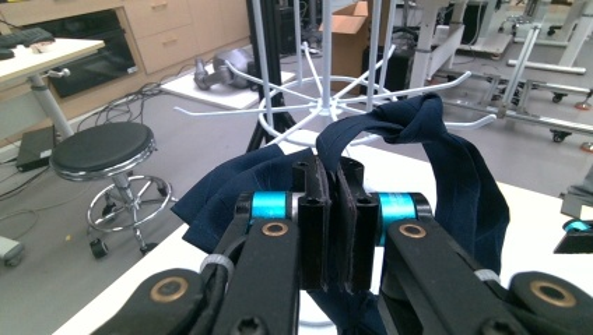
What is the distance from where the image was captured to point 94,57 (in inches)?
84.48

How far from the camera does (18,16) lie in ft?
5.75

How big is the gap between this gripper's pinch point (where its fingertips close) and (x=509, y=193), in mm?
461

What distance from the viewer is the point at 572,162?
4.832 ft

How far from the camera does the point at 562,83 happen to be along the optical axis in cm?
218.3

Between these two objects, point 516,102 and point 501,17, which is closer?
point 516,102

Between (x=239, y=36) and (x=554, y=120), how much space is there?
9.207 ft

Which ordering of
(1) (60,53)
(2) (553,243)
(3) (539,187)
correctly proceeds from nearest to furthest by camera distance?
(2) (553,243), (1) (60,53), (3) (539,187)

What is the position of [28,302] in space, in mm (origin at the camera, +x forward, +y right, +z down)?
(1034, -918, 462)

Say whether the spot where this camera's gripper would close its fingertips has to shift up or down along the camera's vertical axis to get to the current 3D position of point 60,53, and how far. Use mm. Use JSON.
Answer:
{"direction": "up", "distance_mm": 441}

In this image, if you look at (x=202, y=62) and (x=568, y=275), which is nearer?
(x=568, y=275)

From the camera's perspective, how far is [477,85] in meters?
2.19

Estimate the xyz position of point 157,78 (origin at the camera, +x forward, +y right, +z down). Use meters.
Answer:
(2.599, -1.198, -0.764)

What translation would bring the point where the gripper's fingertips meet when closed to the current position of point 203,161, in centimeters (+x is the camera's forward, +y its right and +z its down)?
(154.4, -51.8, -4.2)

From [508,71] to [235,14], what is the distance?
252.7cm

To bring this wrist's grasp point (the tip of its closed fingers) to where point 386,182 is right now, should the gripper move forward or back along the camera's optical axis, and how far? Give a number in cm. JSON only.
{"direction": "forward", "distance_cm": 37.1}

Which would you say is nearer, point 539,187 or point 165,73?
point 539,187

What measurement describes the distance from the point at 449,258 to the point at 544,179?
1735mm

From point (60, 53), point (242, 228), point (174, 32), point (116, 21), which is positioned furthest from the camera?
point (174, 32)

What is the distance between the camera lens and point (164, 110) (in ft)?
7.17

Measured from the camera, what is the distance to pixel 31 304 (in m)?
1.02

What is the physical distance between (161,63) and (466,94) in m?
2.42

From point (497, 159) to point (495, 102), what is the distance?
1.712ft

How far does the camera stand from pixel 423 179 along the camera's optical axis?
1.585ft

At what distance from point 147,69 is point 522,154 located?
268.6 centimetres

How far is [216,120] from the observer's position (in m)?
2.03

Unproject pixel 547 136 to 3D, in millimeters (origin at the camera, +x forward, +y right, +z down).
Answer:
(1663, 1386, -174)
